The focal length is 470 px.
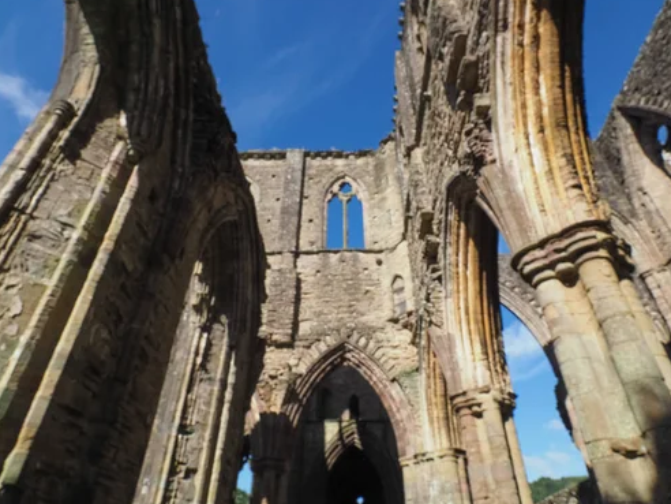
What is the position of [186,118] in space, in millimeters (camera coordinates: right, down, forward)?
(-1870, -1680, 5803)

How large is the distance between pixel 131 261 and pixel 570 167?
425 cm

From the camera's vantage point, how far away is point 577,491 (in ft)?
49.6

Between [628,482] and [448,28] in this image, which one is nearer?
[628,482]

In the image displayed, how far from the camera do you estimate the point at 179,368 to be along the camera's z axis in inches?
268

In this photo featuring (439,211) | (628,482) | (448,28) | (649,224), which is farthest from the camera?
(649,224)

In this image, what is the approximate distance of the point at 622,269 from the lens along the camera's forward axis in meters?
3.68

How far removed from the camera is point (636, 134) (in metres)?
10.2

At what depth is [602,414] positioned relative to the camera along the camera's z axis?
329 cm

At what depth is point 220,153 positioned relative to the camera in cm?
638

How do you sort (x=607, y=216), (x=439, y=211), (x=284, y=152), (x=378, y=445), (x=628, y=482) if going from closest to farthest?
(x=628, y=482), (x=607, y=216), (x=439, y=211), (x=378, y=445), (x=284, y=152)

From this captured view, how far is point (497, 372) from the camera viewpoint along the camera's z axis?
23.7 ft

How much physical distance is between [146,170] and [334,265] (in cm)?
1098

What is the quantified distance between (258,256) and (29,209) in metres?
5.10

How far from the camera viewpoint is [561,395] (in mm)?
13149

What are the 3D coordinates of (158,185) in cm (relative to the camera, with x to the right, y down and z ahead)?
(-195, -74, 515)

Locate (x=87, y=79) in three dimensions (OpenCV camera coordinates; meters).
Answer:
(-2.45, -1.71, 4.59)

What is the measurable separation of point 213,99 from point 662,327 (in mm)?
9463

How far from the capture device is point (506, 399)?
6.87 meters

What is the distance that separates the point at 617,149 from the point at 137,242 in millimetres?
10493

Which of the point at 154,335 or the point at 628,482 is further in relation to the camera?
the point at 154,335

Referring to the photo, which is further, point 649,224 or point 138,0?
point 649,224

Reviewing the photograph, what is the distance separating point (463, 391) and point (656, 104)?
271 inches
